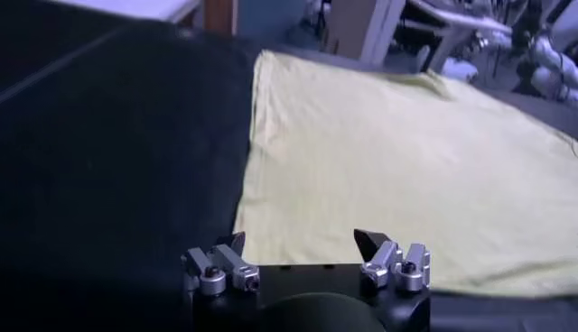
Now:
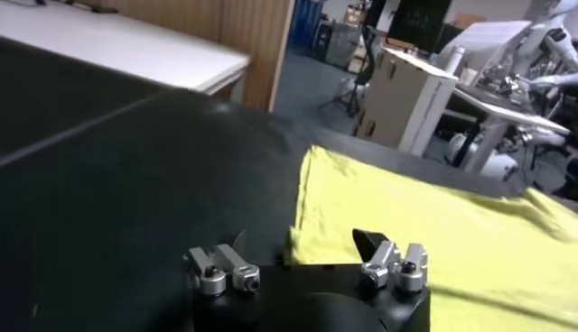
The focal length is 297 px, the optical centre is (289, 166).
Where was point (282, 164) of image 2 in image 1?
[244, 74]
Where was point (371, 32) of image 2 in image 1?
out of view
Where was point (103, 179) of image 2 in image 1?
[105, 94]
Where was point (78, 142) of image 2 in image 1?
[73, 69]
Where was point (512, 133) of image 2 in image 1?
[471, 41]
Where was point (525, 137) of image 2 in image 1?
[481, 43]
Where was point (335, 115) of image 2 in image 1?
[304, 39]
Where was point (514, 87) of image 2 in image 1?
out of view
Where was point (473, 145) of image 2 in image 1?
[434, 56]
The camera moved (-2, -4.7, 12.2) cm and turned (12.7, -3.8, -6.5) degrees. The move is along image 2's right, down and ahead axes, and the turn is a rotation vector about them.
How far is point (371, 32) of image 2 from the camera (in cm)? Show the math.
Match in image 1: out of view, so can't triangulate
Depth by eye ≈ 299.3 cm
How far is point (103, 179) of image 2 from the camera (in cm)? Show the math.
Match in image 1: (105, 94)
Lens distortion: small
With the camera's turn undone = (105, 94) rotated by (-12.7, 3.8, 6.5) degrees = (142, 145)
Parallax in x = 142 - 103 = 39 px
Pixels from centre = 142 - 289 = -147 px
Depth = (focal length · move right - pixels from centre · move ahead) / parallax = (297 · (-2) - (-147) · 12.2) / 39 = (-594 - (-1793.4)) / 39 = 1199.4 / 39 = 30.8 cm
